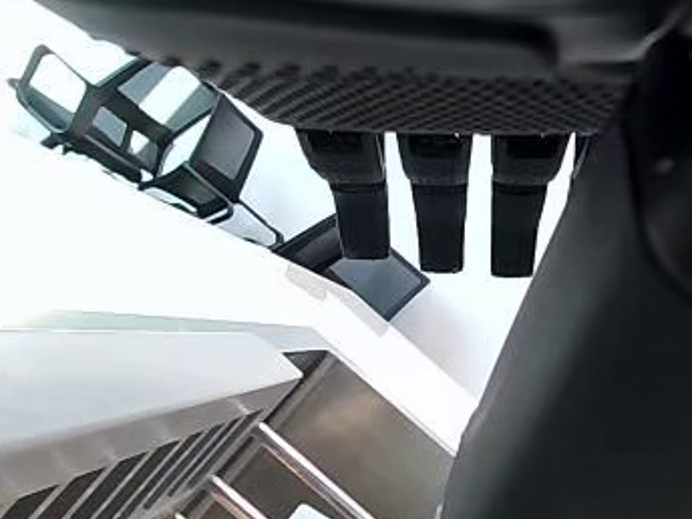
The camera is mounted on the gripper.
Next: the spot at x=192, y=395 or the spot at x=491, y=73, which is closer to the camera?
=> The spot at x=491, y=73
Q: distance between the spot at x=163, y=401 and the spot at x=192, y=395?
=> 0.019 m
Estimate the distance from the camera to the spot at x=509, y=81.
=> 0.063 m
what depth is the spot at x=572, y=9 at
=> 0.045 m
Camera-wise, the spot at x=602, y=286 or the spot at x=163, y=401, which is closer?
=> The spot at x=602, y=286
